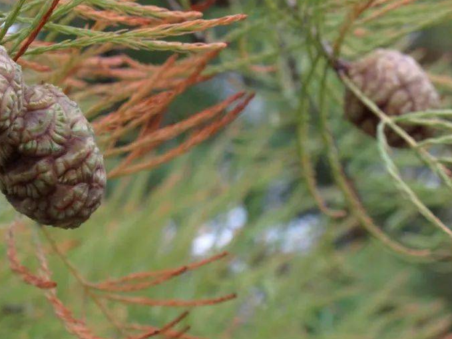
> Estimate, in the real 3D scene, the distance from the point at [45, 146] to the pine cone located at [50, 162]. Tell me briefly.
Best guess: 0.003m.
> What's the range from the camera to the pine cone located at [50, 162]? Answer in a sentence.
Its depth is about 0.202m.
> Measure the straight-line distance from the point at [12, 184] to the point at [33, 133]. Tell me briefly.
Approximately 0.011m.
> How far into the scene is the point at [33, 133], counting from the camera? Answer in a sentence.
Its depth is about 0.201m.
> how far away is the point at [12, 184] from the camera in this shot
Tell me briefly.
0.206m, roughly.
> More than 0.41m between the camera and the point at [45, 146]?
No.
